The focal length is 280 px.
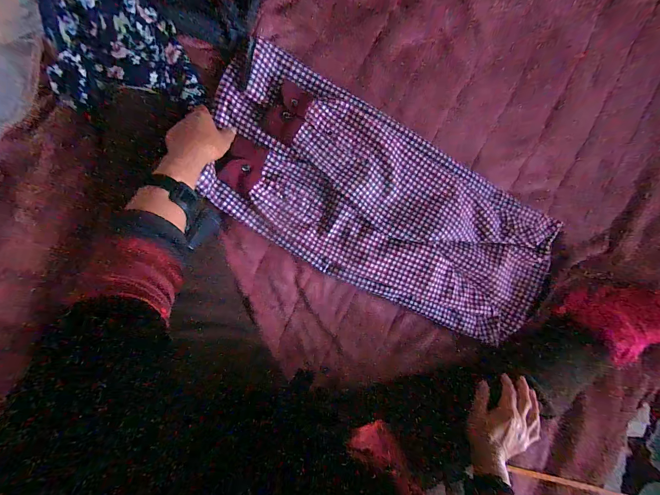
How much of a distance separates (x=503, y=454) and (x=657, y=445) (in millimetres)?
509

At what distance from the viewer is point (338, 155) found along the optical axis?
51.9 cm

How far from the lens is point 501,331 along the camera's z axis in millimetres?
581

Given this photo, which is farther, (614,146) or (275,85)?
(614,146)

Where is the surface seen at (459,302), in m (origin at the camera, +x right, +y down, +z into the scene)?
(0.260, 0.110, 0.566)

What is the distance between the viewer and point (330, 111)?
505mm

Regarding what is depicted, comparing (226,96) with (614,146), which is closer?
(226,96)

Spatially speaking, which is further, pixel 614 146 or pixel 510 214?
pixel 614 146

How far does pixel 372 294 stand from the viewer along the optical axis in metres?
0.561

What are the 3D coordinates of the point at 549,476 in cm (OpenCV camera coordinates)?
(49.4, 51.6, 63.4)

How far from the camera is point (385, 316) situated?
0.573 m

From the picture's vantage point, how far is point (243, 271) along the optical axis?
0.532 meters

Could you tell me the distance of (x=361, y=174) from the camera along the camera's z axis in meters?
0.516

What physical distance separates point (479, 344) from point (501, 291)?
11.9cm

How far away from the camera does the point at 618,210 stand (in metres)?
0.598

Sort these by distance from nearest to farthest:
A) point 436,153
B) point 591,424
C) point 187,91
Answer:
point 187,91
point 436,153
point 591,424

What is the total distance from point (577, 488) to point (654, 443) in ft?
0.660

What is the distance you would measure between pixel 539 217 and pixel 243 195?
1.916 feet

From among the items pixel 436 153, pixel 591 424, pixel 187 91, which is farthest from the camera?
pixel 591 424

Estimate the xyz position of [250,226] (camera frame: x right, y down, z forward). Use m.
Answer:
(-0.146, -0.039, 0.515)

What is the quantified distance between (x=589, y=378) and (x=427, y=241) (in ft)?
1.514

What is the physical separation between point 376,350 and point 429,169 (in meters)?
0.374

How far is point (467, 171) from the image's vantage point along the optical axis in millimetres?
552
